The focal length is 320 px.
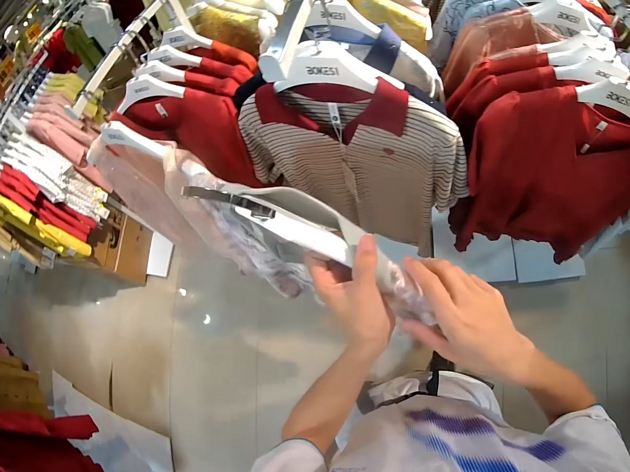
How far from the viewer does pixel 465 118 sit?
47.2cm

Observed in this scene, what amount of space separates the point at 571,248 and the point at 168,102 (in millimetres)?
1094

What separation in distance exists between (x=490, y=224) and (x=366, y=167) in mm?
353

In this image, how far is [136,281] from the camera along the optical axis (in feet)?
6.183

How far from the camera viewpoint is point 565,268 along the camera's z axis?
51.95 inches

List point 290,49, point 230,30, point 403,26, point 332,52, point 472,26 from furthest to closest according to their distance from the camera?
point 230,30 → point 403,26 → point 472,26 → point 332,52 → point 290,49

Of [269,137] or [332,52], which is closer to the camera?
[332,52]

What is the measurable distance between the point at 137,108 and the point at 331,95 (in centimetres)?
45.9

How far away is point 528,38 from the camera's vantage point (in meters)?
0.423

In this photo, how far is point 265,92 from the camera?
49.7 cm

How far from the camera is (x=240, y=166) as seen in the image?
70.3 centimetres

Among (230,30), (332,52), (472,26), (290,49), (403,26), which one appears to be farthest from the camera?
(230,30)

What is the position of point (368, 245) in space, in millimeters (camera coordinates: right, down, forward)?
(48, 9, 282)

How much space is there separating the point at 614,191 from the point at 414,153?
0.473m

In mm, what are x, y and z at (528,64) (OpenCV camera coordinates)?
(319, -269, 360)

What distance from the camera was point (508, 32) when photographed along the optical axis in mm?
424

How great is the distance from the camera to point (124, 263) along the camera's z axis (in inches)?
70.44

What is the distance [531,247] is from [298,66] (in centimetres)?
154.5

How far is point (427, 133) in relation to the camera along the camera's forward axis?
42.4cm

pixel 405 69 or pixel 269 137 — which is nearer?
pixel 405 69

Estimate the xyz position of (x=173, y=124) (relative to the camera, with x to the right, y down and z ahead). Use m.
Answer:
(-0.334, -0.241, 0.646)

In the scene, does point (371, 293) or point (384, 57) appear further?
point (384, 57)

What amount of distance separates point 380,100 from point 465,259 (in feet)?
4.593
